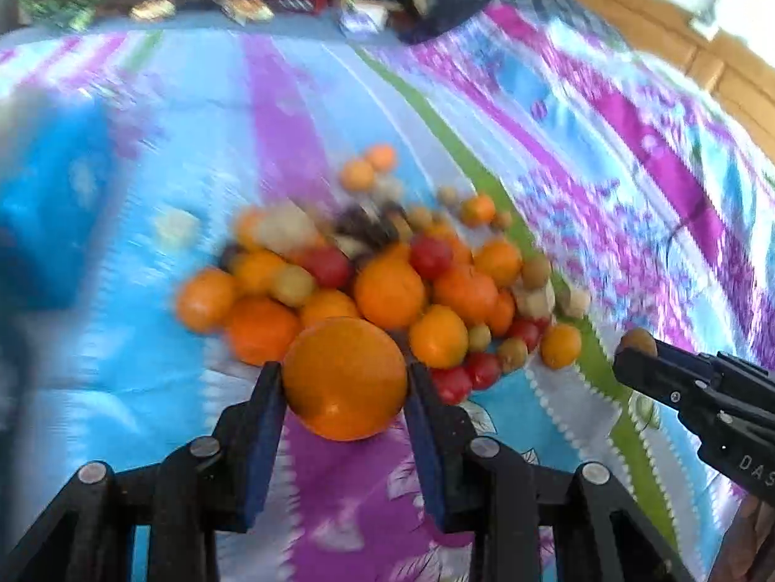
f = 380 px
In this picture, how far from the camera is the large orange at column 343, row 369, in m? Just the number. 0.103
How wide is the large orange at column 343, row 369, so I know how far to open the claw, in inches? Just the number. 1.4
